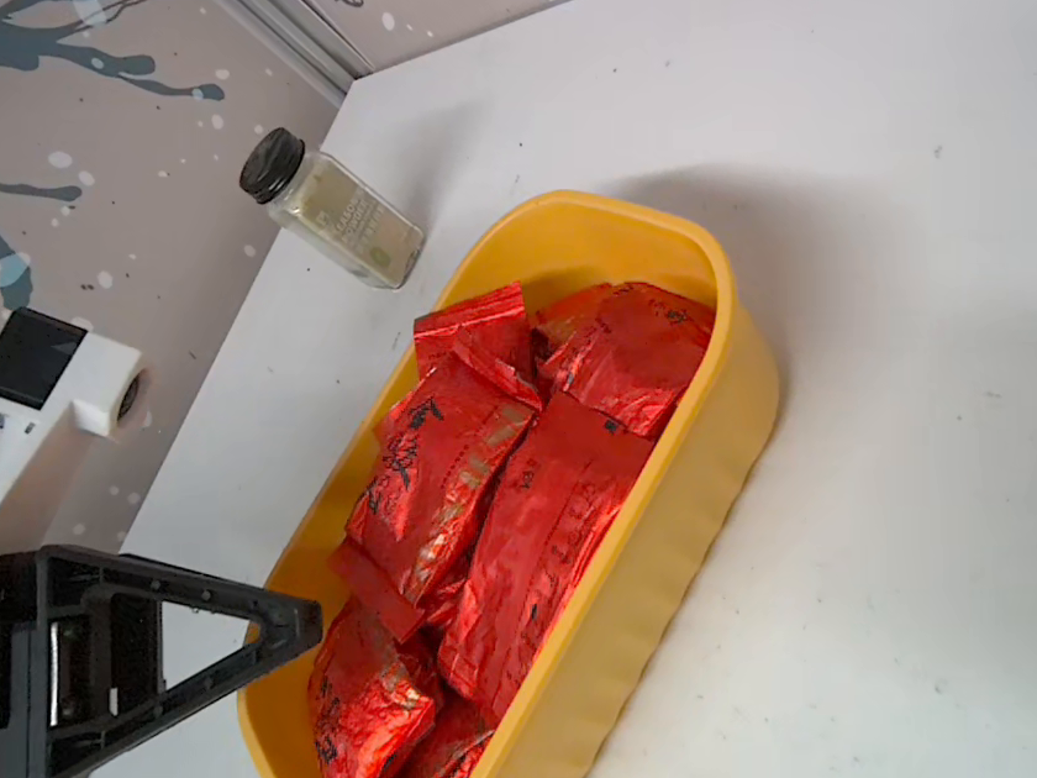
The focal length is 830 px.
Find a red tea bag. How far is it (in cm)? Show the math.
Pixel: (568, 477)
Edge pixels: (452, 687), (602, 416)
Apparent size = sqrt((602 - 452)**2 + (687 - 416)**2) = 310 px
Physical size ~ 10.6 cm
Depth = focal length * physical size / apparent size = 830 * 10.6 / 310 = 28.4 cm
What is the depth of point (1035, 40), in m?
0.334
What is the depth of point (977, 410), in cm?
27.9
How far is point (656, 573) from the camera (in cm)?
28.2
